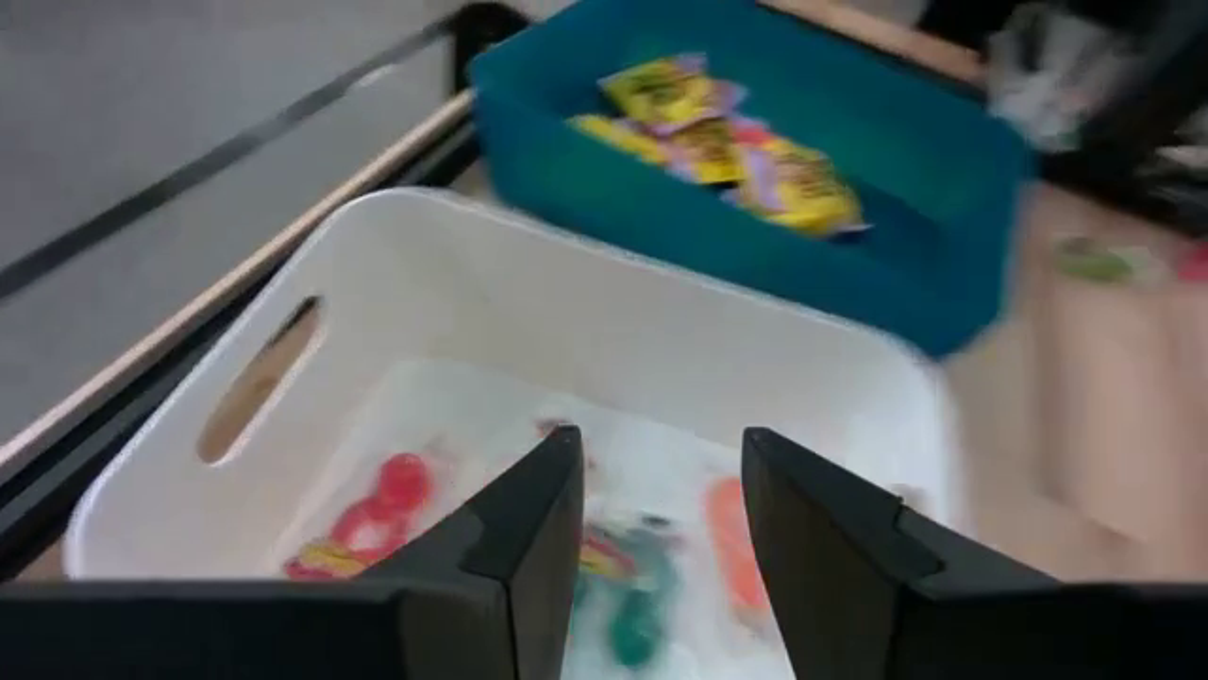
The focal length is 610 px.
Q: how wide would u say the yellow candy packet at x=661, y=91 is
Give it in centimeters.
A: 5.6 centimeters.
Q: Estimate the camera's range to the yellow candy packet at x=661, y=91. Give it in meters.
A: 0.382 meters.
